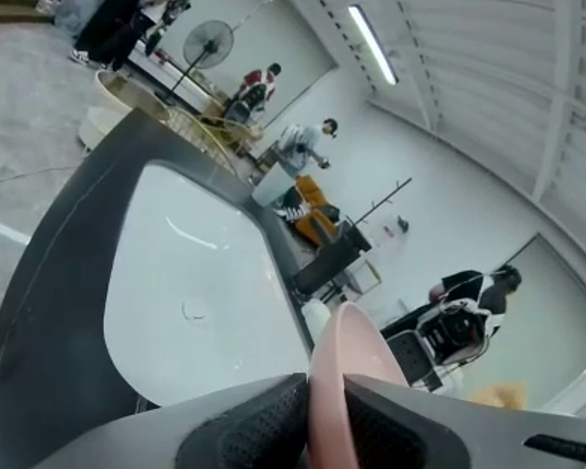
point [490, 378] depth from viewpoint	1.7 meters.
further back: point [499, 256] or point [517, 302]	Point [499, 256].
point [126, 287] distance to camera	0.2 meters.
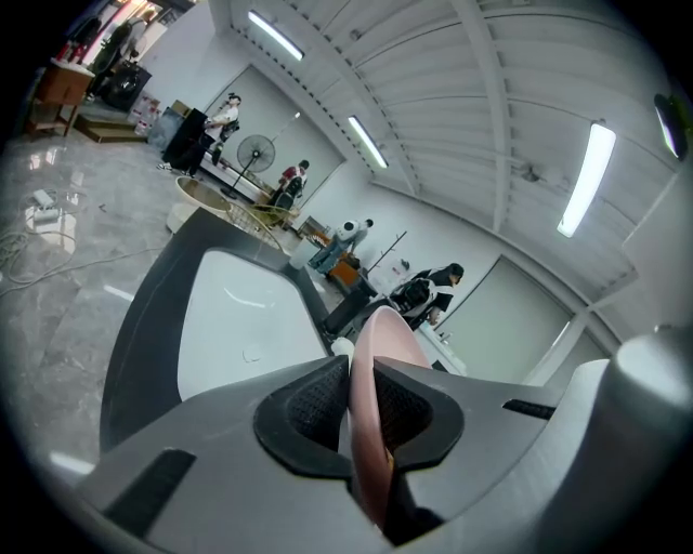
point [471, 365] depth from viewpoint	2.0 meters.
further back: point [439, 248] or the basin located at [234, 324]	Point [439, 248].
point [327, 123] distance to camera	3.1 meters.
